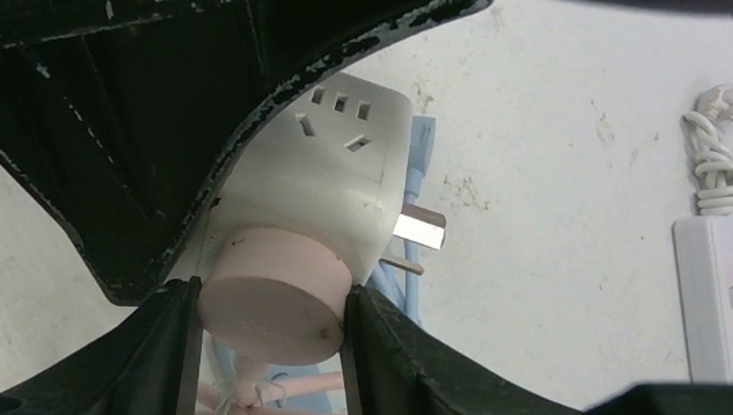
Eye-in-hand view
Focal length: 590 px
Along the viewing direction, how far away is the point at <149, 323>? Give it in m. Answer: 0.104
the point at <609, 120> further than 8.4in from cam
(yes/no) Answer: yes
